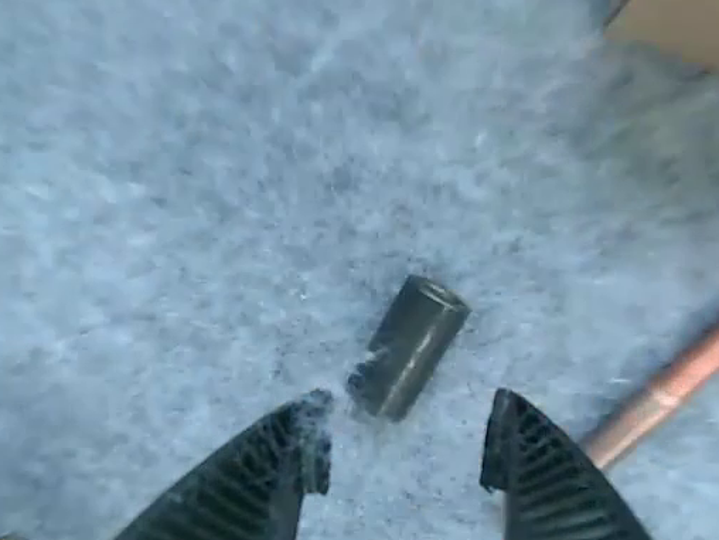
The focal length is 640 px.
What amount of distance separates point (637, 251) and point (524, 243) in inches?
1.07

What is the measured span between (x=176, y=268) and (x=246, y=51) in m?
0.061

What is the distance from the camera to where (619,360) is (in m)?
0.158

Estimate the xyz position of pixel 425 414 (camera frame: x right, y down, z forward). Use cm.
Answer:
(1.8, 3.9, 17.0)

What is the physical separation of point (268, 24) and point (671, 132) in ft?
0.339

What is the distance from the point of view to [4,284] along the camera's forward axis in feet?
0.624

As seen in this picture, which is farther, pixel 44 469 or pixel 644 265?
pixel 44 469

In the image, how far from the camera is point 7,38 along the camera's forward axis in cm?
18.2

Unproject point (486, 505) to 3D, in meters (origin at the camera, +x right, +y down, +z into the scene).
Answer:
(0.034, 0.063, 0.170)

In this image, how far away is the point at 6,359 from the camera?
0.633 feet

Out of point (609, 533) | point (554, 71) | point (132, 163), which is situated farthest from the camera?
point (132, 163)

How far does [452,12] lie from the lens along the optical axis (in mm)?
158

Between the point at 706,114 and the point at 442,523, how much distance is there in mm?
124

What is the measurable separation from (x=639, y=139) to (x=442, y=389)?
0.079 metres

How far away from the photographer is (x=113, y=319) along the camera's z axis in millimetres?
184

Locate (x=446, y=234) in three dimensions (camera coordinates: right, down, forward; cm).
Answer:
(2.2, -0.9, 16.3)

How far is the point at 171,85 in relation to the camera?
0.174 meters

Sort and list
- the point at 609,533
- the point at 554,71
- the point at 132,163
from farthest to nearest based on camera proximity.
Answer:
the point at 132,163
the point at 554,71
the point at 609,533

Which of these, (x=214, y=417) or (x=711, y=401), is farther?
(x=214, y=417)

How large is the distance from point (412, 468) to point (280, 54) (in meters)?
0.115

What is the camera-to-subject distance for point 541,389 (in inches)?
6.42

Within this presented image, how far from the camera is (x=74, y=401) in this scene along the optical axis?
190 millimetres
